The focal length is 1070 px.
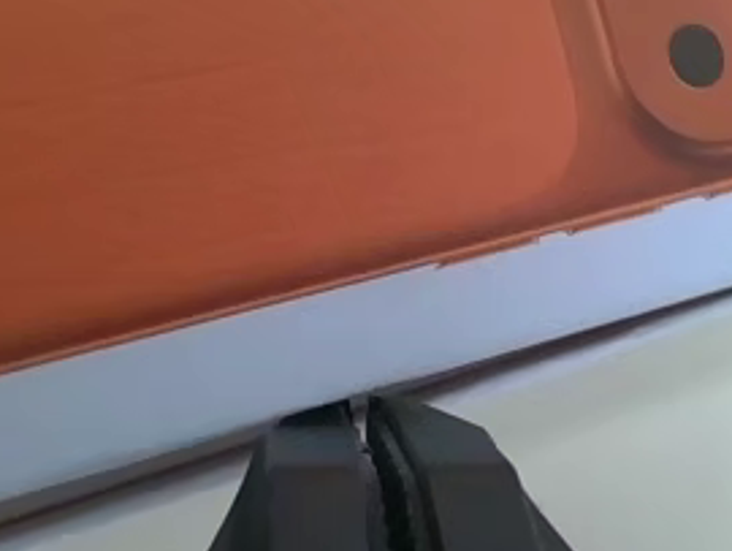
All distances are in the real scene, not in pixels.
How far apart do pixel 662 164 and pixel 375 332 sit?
0.036m

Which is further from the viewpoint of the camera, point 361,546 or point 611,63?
point 611,63

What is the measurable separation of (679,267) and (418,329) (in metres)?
0.028

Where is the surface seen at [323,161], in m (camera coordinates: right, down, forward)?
(-0.004, -0.010, 0.095)

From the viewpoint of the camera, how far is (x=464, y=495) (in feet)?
0.251

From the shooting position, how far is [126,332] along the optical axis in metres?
0.087

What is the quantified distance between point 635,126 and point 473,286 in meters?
0.026

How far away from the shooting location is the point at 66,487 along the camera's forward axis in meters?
0.084

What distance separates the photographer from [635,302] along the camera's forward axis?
102 mm

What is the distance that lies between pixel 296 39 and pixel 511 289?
1.14 inches

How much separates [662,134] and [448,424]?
3.9cm

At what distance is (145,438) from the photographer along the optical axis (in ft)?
0.272

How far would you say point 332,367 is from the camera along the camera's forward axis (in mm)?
90

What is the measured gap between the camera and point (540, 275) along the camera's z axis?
9.8 cm

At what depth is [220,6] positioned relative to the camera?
9.3cm

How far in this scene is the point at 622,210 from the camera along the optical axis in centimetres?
10.4

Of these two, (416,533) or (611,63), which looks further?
(611,63)

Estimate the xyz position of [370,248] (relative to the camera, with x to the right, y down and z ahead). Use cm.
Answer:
(0.0, -0.2, 9.5)

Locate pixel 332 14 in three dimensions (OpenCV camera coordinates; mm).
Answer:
(-3, -23, 97)
